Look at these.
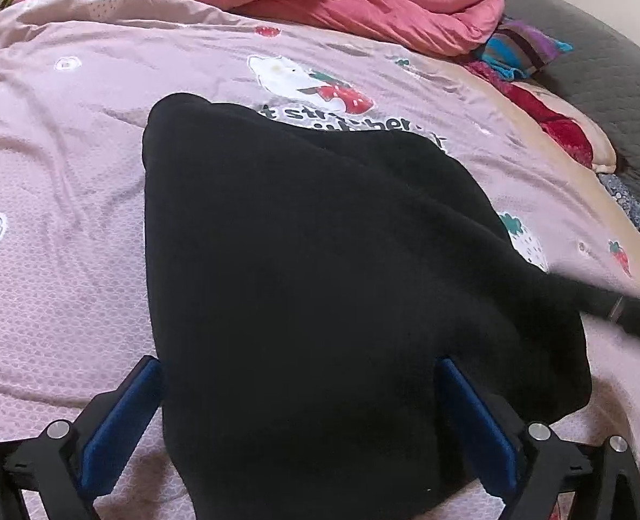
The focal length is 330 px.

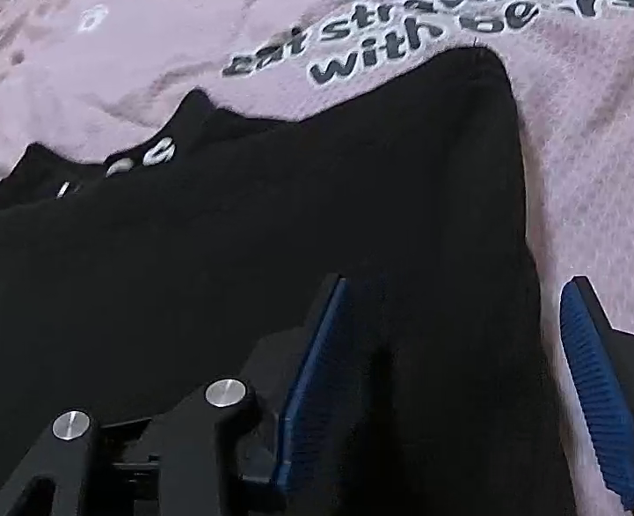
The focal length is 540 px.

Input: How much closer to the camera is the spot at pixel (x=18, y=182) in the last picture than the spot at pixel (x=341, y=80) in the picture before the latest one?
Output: 96 mm.
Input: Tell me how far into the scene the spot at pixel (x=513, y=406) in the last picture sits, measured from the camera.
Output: 128 mm.
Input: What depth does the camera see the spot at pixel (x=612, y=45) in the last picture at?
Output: 180 mm.
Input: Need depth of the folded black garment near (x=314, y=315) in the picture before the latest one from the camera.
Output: 123 mm.
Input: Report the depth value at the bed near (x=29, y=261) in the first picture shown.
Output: 131 mm.
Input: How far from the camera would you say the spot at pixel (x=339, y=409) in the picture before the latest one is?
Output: 108 mm.
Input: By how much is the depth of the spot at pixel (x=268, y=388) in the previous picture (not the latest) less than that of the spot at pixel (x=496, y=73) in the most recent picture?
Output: 74 mm.
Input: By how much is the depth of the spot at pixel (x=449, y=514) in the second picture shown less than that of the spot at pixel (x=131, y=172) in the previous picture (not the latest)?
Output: 74 mm.
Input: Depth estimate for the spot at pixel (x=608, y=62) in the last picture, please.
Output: 177 mm.
